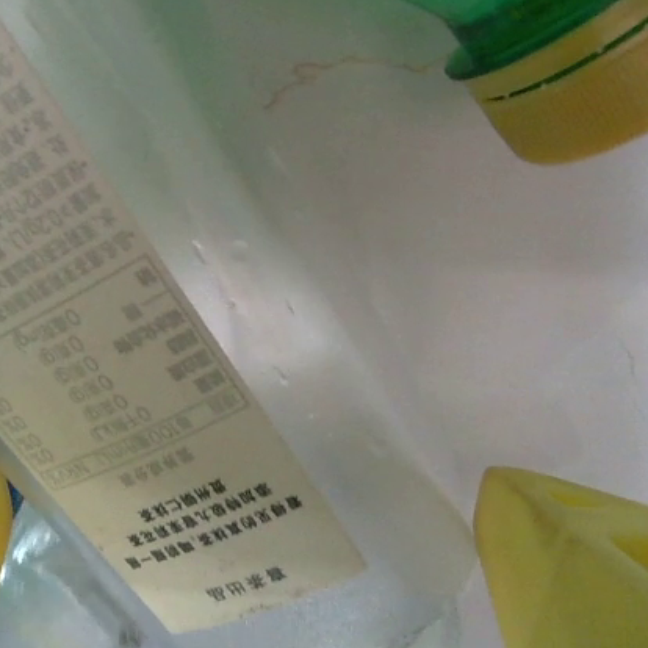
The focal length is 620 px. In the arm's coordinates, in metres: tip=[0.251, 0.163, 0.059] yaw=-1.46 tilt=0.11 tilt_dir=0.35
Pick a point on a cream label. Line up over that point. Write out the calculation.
Cream label: at (50, 291)
Spot straight below the gripper: (243, 495)
Error right in the image: about -0.022 m
Error up in the image: about 0.038 m
Image right, in the arm's axes = (cos(yaw), sin(yaw)) = (cos(-1.46), sin(-1.46)) = (0.111, -0.994)
Image up, in the arm's axes = (-sin(yaw), cos(yaw)) = (0.994, 0.111)
Move = error right * image right + error up * image up = -0.022 * (0.111, -0.994) + 0.038 * (0.994, 0.111) = (0.035, 0.026) m
Target = tip + move = (0.251, 0.163) + (0.035, 0.026) = (0.286, 0.189) m
Length of the move = sqrt(0.035^2 + 0.026^2) = 0.044 m
Lined up before the move (within 0.02 m)? 0.044 >= 0.02, so no
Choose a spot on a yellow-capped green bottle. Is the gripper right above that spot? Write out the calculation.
Yellow-capped green bottle: at (583, 41)
Spot straight below the gripper: (243, 495)
Error right in the image: about 0.040 m
Error up in the image: about 0.065 m
Image right, in the arm's axes = (cos(yaw), sin(yaw)) = (cos(-1.46), sin(-1.46)) = (0.111, -0.994)
Image up, in the arm's axes = (-sin(yaw), cos(yaw)) = (0.994, 0.111)
Move = error right * image right + error up * image up = 0.040 * (0.111, -0.994) + 0.065 * (0.994, 0.111) = (0.069, -0.033) m
Target = tip + move = (0.251, 0.163) + (0.069, -0.033) = (0.320, 0.130) m
Length of the move = sqrt(0.069^2 + (-0.033)^2) = 0.076 m
Lined up (within 0.02 m)? 0.076 >= 0.02, so no
